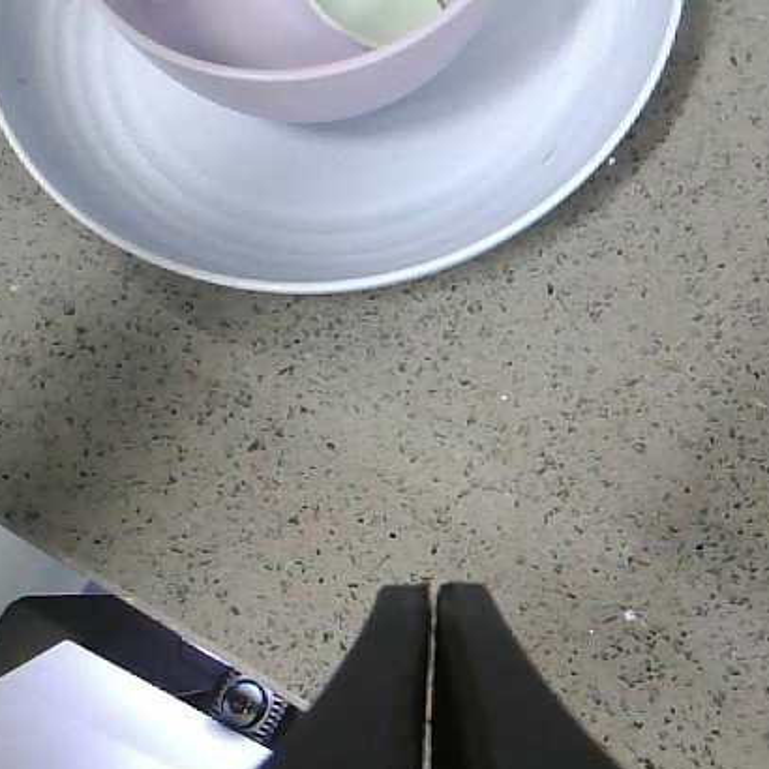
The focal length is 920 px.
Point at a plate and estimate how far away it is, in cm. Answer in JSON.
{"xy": [231, 197], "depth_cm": 29.0}
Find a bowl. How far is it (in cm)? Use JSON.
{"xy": [239, 85], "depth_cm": 24.7}
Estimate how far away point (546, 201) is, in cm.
26.0
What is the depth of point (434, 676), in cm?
10.0
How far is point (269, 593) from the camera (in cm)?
26.2
